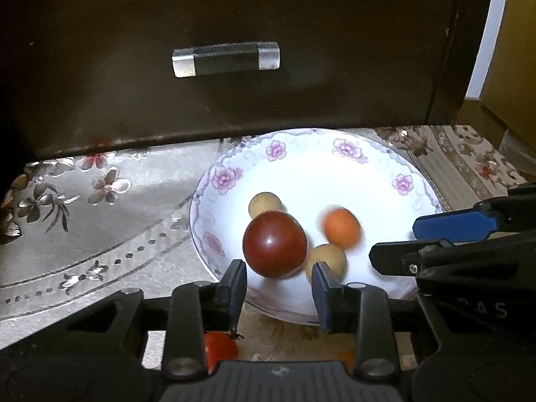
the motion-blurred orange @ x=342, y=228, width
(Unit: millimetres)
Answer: about 26 millimetres
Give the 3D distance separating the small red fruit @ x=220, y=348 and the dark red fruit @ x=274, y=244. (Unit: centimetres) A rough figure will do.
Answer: about 7 centimetres
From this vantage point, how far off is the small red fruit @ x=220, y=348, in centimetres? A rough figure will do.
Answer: about 16 centimetres
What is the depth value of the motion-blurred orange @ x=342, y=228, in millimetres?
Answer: about 220 millimetres
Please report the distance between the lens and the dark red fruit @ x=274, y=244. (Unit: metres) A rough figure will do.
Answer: about 0.19 metres
